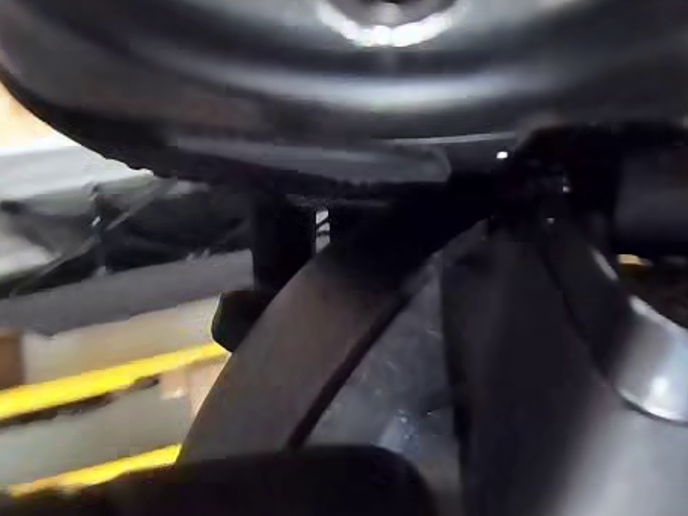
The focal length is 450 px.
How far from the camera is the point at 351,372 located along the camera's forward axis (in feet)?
0.233

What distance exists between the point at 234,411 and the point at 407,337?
3.6cm

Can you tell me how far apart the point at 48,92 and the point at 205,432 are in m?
0.062

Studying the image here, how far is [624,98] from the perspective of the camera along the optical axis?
0.044 meters

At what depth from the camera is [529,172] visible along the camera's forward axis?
61 millimetres

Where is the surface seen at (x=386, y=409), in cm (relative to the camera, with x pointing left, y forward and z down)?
(-0.7, 7.3, 2.5)

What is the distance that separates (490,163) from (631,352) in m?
0.028

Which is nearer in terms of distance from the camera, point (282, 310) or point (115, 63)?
point (115, 63)

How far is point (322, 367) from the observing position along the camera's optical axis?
7.3 cm

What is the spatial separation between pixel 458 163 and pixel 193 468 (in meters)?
0.046

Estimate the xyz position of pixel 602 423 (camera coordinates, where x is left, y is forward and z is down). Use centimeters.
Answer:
(-2.8, 4.5, 1.8)

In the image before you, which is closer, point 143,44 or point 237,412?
point 143,44

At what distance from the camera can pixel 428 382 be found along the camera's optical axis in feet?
0.241

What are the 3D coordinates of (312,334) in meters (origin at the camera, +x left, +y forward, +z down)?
(0.005, 0.078, 0.013)

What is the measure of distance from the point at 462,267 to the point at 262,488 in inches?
1.71

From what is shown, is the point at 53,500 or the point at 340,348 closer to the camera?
the point at 53,500

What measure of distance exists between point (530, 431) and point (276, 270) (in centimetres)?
9.1

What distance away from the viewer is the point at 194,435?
9.0 cm

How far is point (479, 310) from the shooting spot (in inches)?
2.71

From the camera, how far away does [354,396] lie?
0.072 metres

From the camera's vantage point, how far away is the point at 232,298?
143 mm
